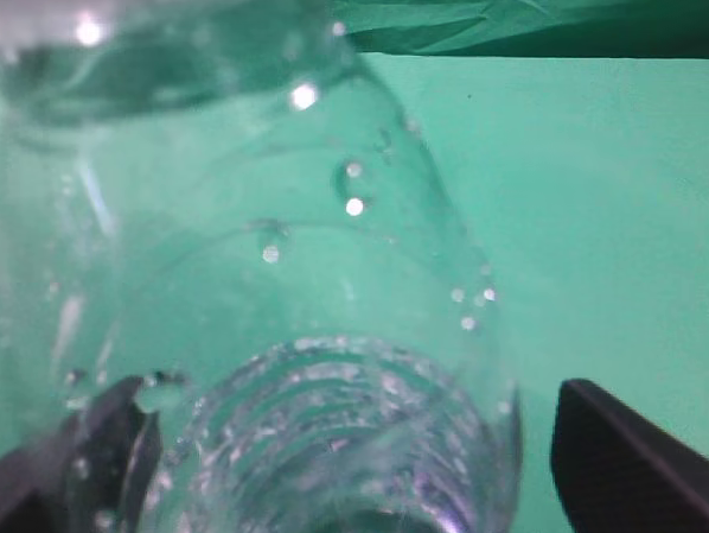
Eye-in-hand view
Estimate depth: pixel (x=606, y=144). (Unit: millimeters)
Roughly 316 millimeters.
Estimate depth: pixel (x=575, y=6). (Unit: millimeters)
Roughly 415 millimeters.
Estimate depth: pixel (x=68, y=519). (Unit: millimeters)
Roughly 74 millimeters.
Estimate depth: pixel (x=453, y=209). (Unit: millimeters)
Roughly 296 millimeters.
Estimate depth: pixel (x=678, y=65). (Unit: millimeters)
Roughly 368 millimeters.
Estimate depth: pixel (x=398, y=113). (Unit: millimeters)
Roughly 388 millimeters.
